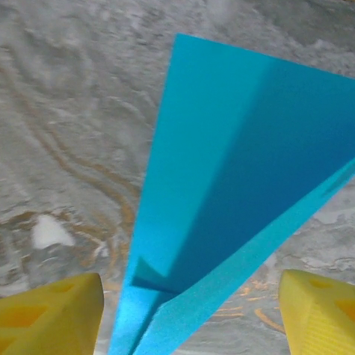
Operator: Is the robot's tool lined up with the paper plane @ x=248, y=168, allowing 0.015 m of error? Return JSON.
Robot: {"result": false}
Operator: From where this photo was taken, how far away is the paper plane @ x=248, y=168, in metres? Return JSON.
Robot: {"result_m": 0.12}
